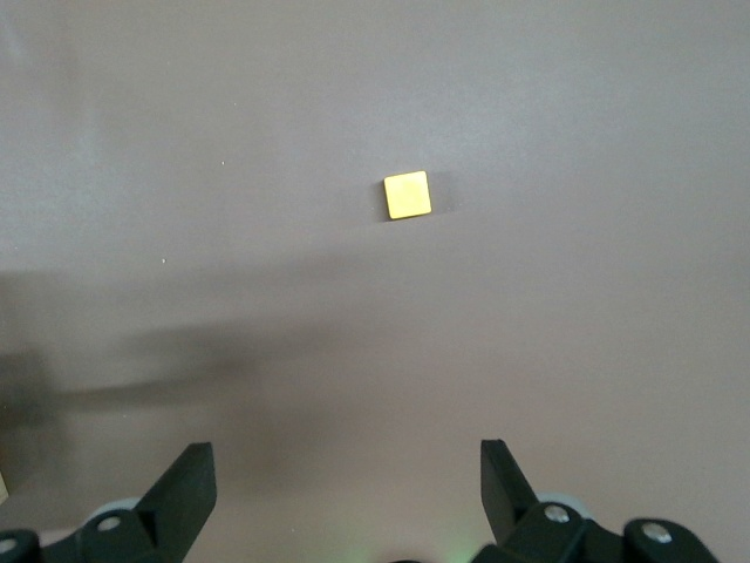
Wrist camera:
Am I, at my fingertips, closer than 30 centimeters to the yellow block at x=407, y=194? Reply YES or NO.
NO
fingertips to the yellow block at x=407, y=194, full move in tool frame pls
right by 4.9 centimeters / up by 12.1 centimeters / forward by 39.2 centimeters
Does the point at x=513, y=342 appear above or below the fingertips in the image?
above
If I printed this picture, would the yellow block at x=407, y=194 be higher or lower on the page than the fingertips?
higher
